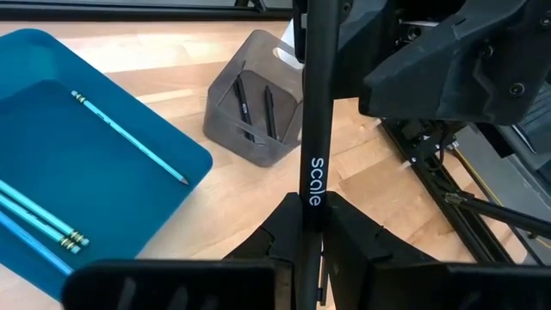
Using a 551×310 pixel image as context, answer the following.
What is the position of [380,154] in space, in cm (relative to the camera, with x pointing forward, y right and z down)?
(56.7, 21.0, -0.6)

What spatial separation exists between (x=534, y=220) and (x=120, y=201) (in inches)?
24.23

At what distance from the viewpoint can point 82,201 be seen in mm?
307

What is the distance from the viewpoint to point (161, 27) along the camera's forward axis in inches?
18.71

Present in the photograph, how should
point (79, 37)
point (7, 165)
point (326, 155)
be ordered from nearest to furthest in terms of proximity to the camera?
point (326, 155)
point (7, 165)
point (79, 37)

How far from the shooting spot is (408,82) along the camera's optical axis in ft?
0.286

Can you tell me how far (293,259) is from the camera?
0.205ft

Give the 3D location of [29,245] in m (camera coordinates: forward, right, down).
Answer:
(0.267, -0.240, 0.085)

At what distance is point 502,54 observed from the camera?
0.353ft

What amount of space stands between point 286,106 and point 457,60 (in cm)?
42.0

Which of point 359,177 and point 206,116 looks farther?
point 359,177

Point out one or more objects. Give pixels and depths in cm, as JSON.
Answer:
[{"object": "black pen", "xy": [311, 129], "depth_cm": 9.1}, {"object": "blue tray", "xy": [77, 180], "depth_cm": 31.5}, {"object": "grey bin", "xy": [257, 141], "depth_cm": 37.6}]

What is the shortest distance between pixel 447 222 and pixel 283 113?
395 millimetres

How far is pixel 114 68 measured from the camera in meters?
0.402

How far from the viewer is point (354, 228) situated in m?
0.072

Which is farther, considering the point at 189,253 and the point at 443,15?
the point at 189,253

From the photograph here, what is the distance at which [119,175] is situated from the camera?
336 mm

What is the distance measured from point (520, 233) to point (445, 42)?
791mm
